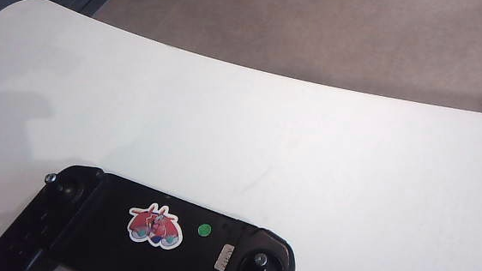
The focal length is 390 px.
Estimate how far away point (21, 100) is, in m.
0.426
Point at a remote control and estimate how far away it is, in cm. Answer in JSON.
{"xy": [150, 257], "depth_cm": 28.6}
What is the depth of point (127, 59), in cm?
43.8
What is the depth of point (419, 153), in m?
0.330
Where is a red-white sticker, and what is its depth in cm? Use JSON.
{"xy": [155, 226], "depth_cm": 30.0}
